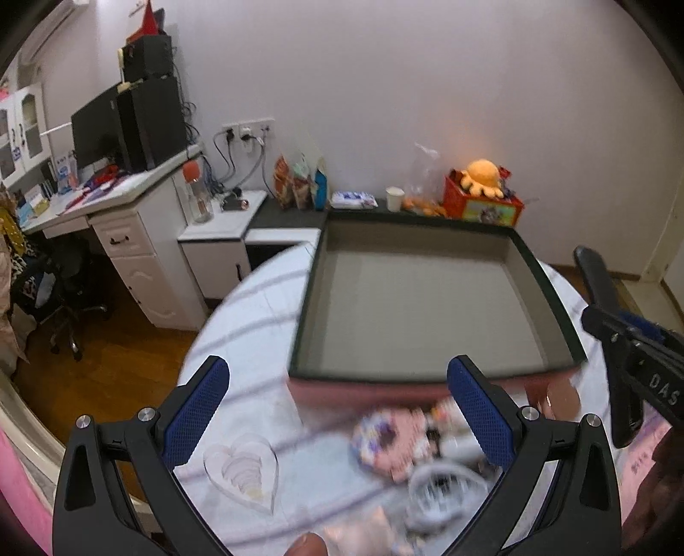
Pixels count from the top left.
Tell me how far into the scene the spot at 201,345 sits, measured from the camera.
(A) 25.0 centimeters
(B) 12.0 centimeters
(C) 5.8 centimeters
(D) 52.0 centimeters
(A) 25.0 centimeters

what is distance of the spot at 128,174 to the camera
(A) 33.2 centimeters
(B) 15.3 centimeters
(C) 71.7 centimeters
(C) 71.7 centimeters

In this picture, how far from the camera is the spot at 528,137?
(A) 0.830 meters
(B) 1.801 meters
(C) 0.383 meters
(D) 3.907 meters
(A) 0.830 meters

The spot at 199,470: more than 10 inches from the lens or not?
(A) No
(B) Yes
(A) No

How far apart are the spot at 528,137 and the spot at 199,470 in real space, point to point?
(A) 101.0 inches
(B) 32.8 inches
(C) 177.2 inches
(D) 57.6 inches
(D) 57.6 inches

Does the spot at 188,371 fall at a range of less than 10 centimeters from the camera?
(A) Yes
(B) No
(B) No

